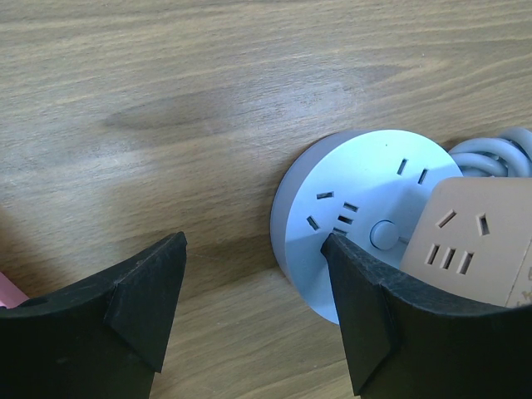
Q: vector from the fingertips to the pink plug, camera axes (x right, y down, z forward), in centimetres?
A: [-9.5, 2.0, -2.3]
